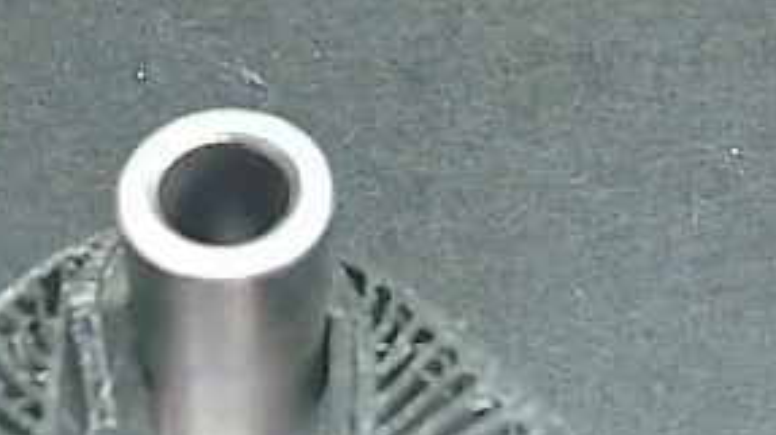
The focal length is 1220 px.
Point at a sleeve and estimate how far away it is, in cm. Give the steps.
Location: (225, 325)
Opposite edges: (128, 300), (331, 293)
Apparent span = sqrt((331 - 128)^2 + (300 - 293)^2) = 203 px
Actual span ≈ 1.9 cm
Depth = focal length * actual span / apparent span = 1220 * 1.9 / 203 = 11.4 cm
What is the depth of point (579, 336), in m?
0.23
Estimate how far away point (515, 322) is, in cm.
23.0
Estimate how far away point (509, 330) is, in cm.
23.0
